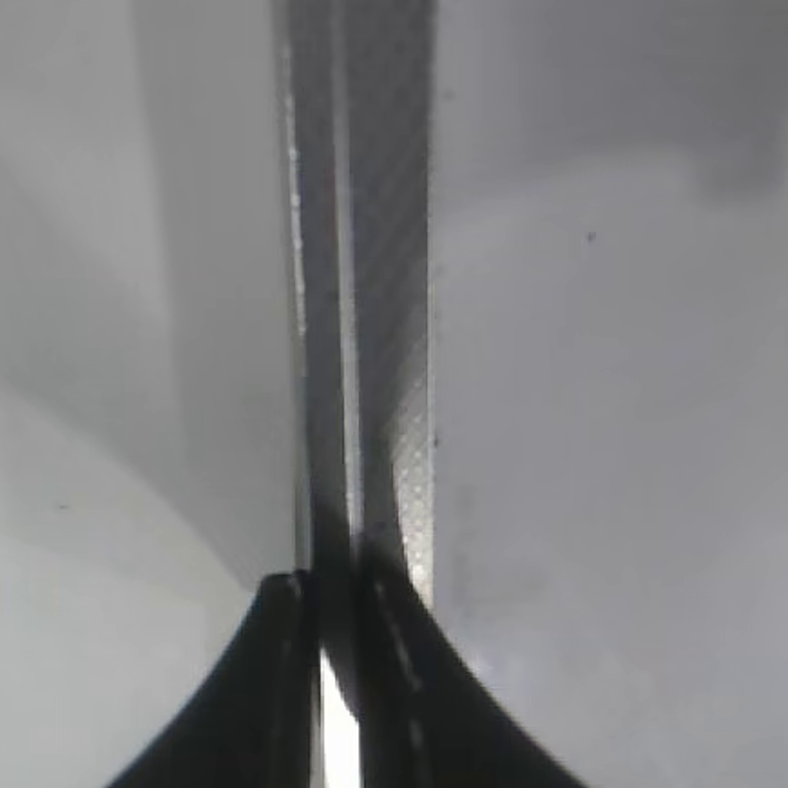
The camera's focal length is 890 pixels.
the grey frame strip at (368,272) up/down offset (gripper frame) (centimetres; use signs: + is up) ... 5
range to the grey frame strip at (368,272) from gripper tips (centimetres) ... 5
